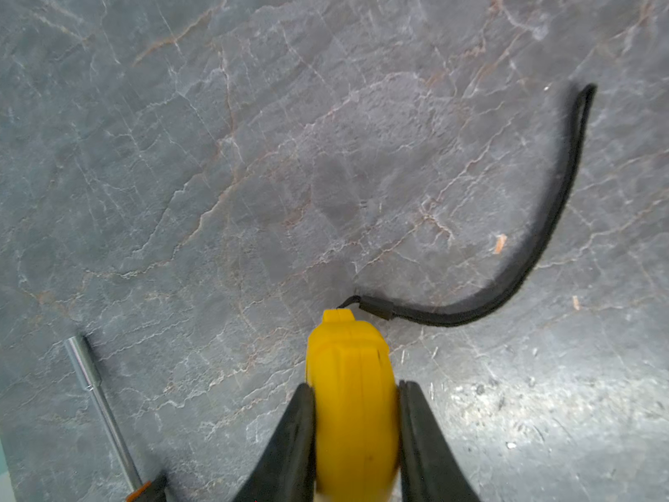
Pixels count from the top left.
what depth is the yellow tape measure located at (351,362) at
(in cm) -> 8.2
Could you work out the distance between the yellow tape measure located at (351,362) and point (460,118) in cm? -> 10.9
How much distance separates the camera from point (460,118) in cm? -> 12.2
Point (352,85) and point (46,175): distance in cm? -> 21.7
Of the two, point (476,210) and point (46,175), which is closest to the camera? -> point (476,210)
Does point (178,346) appear closer to the camera than point (352,85) in this picture? -> no
